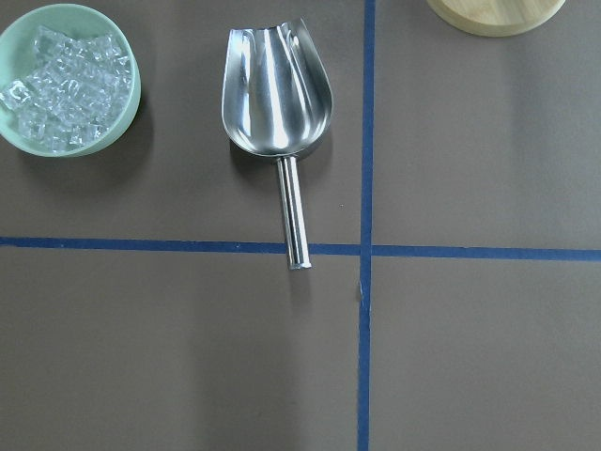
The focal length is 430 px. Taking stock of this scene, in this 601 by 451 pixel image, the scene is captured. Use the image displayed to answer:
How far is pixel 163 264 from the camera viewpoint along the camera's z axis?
40.7 centimetres

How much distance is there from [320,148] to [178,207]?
0.475ft

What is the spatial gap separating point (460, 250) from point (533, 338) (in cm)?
9.9

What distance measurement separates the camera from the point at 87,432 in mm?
397

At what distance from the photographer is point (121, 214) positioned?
41.3cm

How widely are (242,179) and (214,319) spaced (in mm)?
133

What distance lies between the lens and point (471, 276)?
39.1 cm

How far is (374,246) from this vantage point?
39.8 centimetres

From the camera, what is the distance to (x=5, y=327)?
0.410 metres

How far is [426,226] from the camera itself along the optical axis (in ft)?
1.303

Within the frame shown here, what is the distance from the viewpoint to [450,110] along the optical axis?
0.405m

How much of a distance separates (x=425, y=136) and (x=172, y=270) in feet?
0.877

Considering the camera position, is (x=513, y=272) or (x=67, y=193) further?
(x=67, y=193)

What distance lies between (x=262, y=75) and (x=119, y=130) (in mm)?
134

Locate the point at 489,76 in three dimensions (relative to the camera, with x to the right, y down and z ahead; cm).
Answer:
(17.6, -13.8, 40.6)

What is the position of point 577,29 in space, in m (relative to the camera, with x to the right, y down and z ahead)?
(0.259, -0.183, 0.405)

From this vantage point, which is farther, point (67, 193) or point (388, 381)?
point (67, 193)

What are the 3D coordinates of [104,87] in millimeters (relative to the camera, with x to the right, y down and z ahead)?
(-175, -121, 386)

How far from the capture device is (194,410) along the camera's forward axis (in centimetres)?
39.4

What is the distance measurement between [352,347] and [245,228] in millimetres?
146
